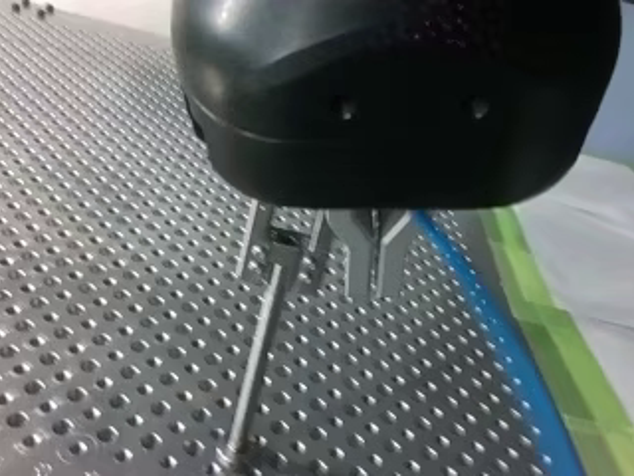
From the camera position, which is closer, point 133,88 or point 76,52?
point 133,88

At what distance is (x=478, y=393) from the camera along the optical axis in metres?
0.364

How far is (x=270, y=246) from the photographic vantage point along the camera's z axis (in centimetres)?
22.2

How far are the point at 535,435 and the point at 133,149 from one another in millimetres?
386

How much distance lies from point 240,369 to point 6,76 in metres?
0.424

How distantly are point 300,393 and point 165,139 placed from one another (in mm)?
314

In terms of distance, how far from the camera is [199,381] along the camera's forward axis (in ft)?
1.047

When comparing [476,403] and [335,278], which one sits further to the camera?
[335,278]

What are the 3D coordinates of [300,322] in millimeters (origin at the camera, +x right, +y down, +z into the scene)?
(-11, 54, 381)

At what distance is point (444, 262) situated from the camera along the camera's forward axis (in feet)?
1.604

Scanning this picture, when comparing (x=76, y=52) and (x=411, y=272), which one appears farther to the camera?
(x=76, y=52)

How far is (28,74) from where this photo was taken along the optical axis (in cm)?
60.2

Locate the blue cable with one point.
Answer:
(504,348)

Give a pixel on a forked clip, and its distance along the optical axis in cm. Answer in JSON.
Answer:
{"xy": [286, 238], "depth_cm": 22.3}

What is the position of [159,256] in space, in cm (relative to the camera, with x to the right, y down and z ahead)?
(-10.5, 1.3, 40.3)

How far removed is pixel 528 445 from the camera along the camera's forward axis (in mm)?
340

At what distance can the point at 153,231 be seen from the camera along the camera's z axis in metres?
0.427

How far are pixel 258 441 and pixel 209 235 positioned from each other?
0.183m

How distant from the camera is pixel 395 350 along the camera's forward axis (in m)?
0.380
